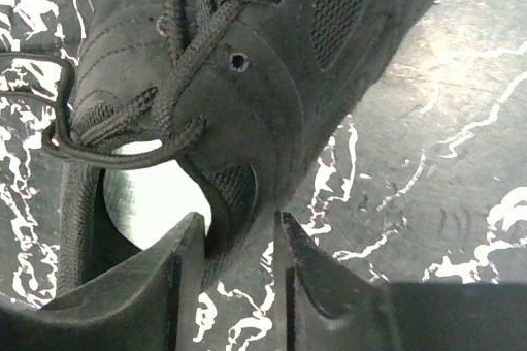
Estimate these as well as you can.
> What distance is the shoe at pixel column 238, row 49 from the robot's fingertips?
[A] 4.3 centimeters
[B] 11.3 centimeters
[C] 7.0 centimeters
C
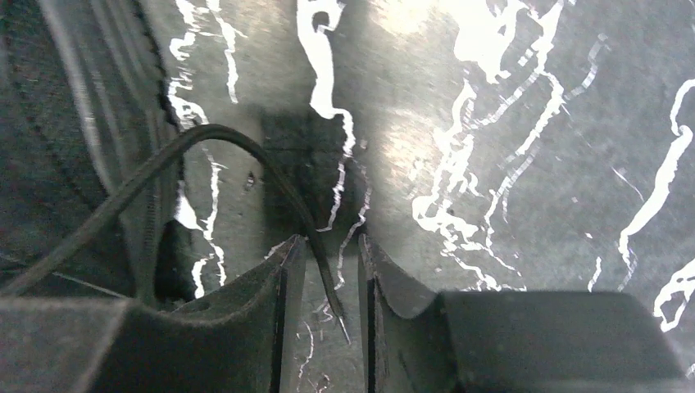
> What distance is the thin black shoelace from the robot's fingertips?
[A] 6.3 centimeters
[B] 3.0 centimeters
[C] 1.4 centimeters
A
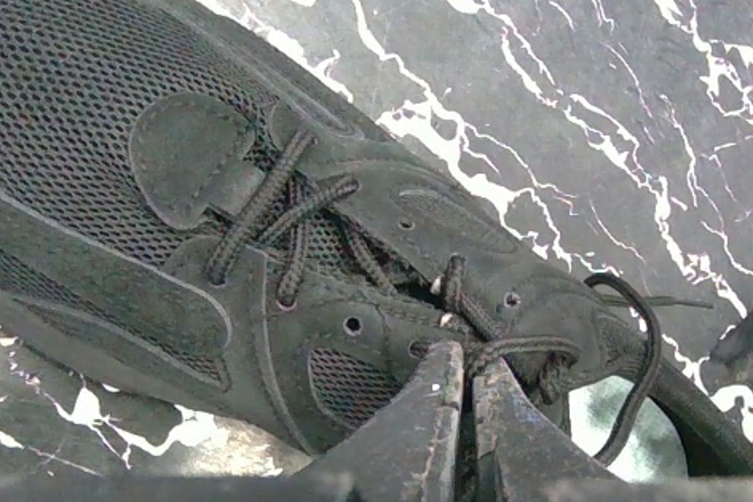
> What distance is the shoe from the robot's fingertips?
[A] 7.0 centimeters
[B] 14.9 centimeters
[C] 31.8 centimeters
A
